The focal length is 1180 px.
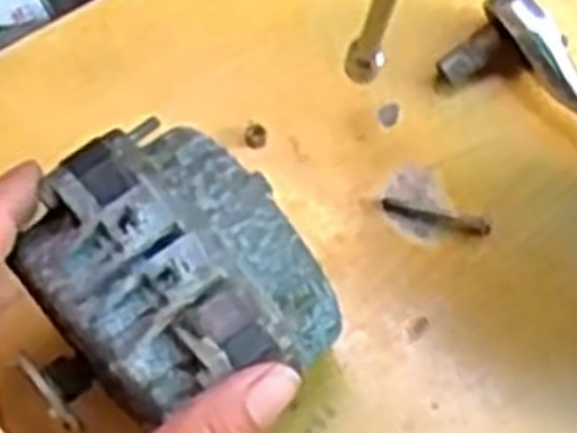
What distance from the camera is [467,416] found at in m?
0.382

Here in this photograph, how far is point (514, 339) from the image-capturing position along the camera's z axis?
389 millimetres

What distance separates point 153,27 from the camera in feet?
1.406

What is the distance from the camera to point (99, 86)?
426 millimetres

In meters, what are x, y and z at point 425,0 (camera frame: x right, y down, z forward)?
(0.049, -0.076, 0.424)

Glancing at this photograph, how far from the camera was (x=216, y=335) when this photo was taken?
0.308 metres

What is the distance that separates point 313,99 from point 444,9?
0.188 ft

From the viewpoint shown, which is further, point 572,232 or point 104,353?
point 572,232

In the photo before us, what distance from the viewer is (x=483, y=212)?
401mm

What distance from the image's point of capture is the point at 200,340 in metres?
0.307

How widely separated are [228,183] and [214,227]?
14 millimetres

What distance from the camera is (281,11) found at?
43.1 cm

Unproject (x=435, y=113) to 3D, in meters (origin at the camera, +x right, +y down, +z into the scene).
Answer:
(0.052, -0.036, 0.416)

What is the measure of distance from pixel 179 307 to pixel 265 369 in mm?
27

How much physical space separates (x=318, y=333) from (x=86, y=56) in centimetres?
14.7

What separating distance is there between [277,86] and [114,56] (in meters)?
0.057

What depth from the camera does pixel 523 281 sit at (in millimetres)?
395

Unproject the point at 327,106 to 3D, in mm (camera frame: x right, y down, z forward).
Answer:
(14, -38, 417)

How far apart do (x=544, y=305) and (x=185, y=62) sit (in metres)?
0.151
